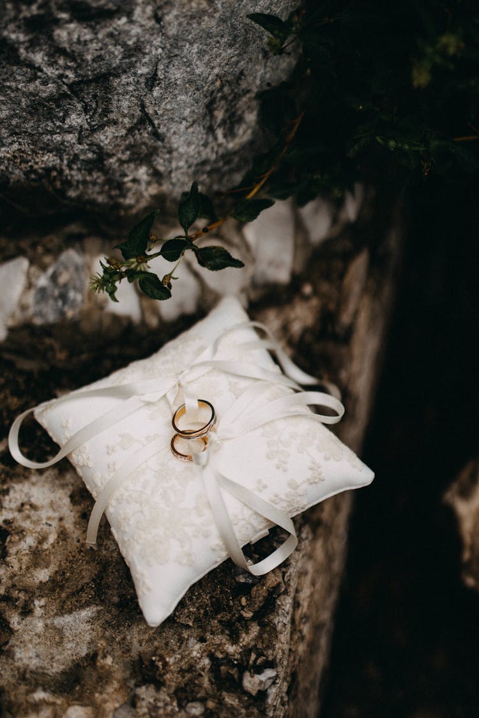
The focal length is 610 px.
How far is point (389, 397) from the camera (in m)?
0.468
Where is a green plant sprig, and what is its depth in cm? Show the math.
Pixel: (184, 241)
Edge pixels: (96, 291), (304, 113)
Size in pixels = √((304 - 96)² + (291 - 113)²) = 274 px
Real size ≈ 13.4 cm
Distance = focal length × real size / size in pixels = 610 × 13.4 / 274 = 29.8 cm
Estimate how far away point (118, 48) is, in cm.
28.9
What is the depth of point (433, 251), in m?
0.453
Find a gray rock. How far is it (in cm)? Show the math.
Pixel: (60, 289)
Edge pixels: (43, 323), (78, 253)
Size in pixels = √((78 - 43)² + (323 - 253)²) = 78 px
Real size ≈ 4.7 cm
Distance = focal length × real size / size in pixels = 610 × 4.7 / 78 = 36.8 cm
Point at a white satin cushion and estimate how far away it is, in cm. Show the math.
Pixel: (176, 487)
Edge pixels: (107, 507), (308, 409)
Size in pixels = √((308 - 107)² + (507 - 409)²) = 224 px
Real size ≈ 11.0 cm
Distance = focal length × real size / size in pixels = 610 × 11.0 / 224 = 30.0 cm
